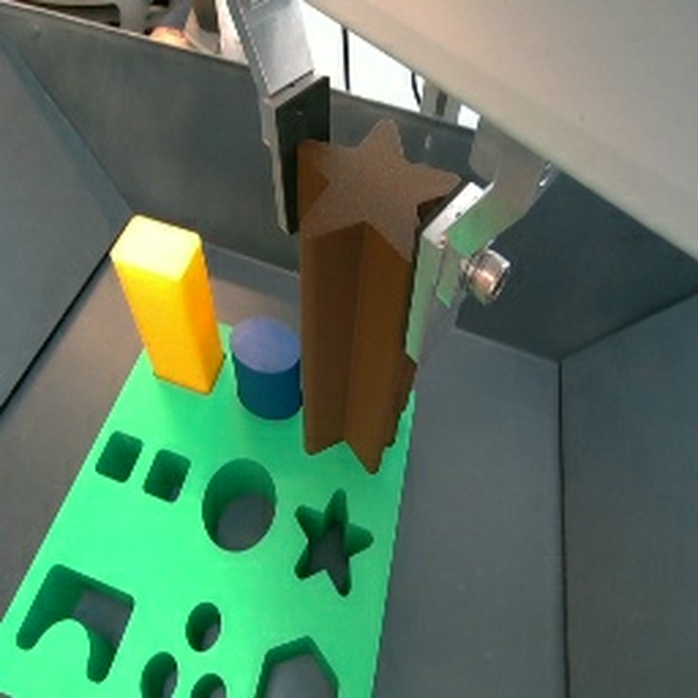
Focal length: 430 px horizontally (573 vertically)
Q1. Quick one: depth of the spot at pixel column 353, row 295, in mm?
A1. Estimated at 146mm.

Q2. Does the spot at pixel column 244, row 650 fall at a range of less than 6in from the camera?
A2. Nope.

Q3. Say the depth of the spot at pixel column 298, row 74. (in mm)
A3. Roughly 146mm.

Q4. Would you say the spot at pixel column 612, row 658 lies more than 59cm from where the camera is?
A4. Nope.

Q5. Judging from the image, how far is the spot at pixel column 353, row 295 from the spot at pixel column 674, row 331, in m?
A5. 0.352m or so.

